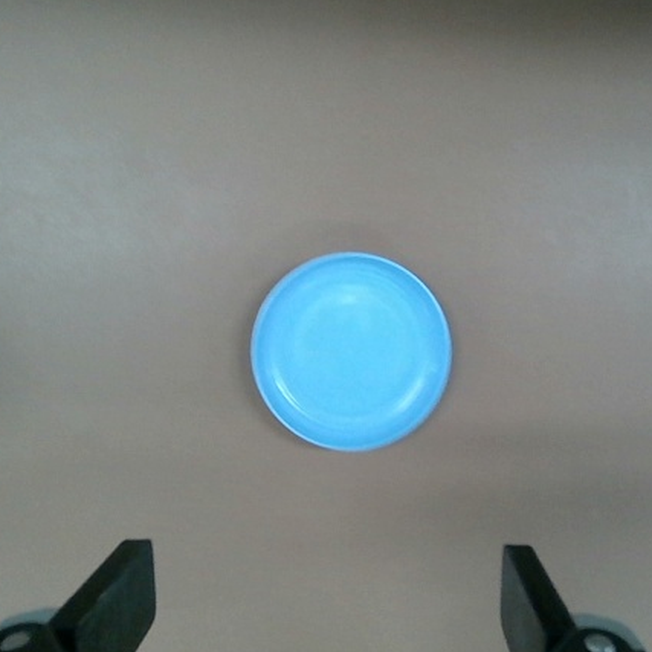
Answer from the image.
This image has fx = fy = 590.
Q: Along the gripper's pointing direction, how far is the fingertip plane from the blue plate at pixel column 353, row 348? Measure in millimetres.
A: 444 millimeters
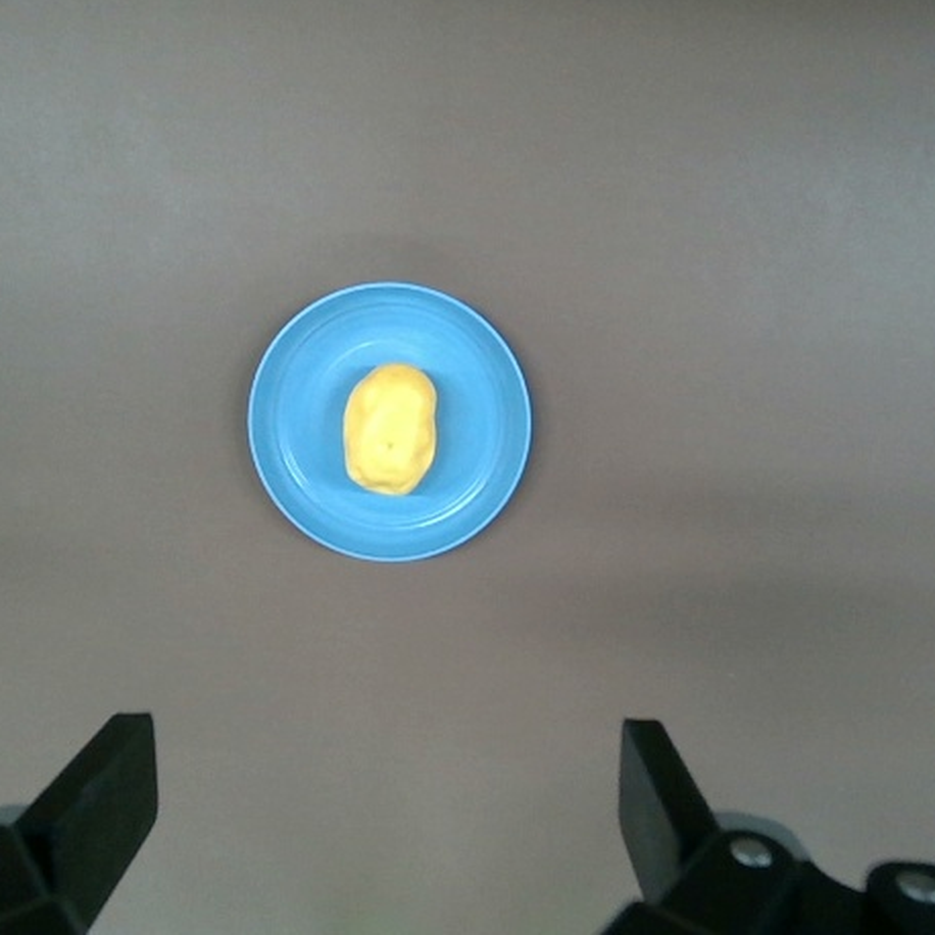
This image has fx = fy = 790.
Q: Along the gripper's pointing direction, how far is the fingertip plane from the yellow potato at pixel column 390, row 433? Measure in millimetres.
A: 367 millimeters
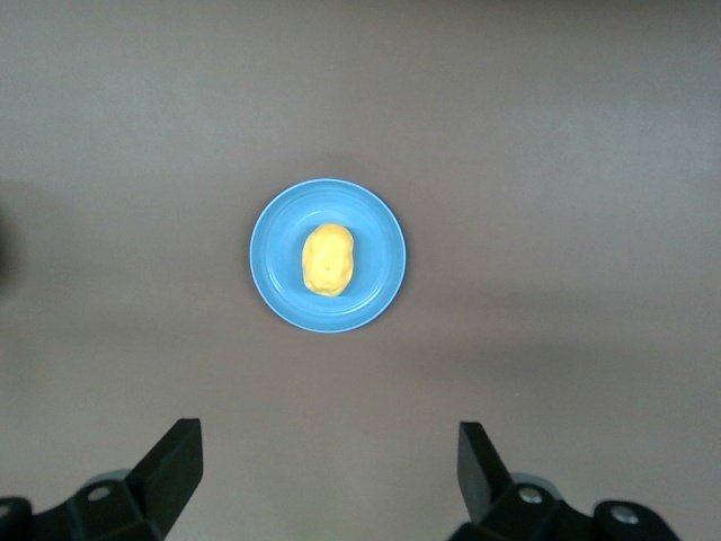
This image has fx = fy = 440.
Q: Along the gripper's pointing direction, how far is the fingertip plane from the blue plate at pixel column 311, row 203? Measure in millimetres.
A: 410 millimeters
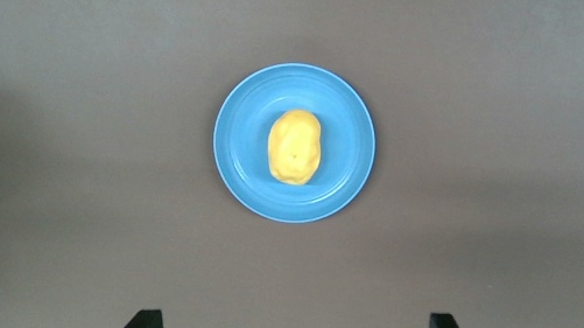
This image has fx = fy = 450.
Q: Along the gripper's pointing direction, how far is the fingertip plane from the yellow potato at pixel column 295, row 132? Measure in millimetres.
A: 368 millimeters
